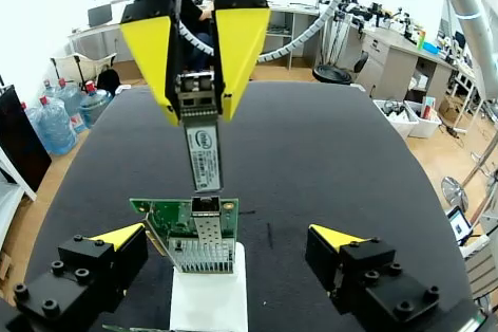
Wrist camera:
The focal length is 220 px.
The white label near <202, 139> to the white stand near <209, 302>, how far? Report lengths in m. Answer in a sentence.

The actual distance between the white label near <202, 139> and the white stand near <209, 302> is close to 0.182m.

